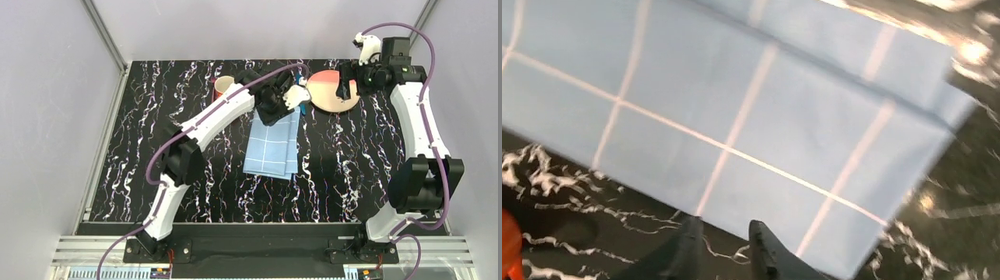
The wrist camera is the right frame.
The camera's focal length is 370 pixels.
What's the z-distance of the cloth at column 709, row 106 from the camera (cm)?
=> Approximately 26.3 centimeters
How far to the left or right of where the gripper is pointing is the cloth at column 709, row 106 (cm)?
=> Left by 1.3 centimeters
